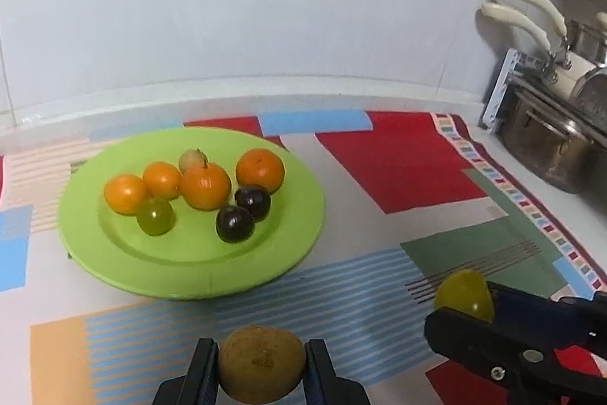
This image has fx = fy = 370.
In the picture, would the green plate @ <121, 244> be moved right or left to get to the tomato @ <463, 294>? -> right
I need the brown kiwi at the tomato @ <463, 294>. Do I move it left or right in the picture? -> right
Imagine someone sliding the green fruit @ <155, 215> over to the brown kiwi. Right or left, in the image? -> right
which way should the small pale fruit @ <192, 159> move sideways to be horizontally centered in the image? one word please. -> right
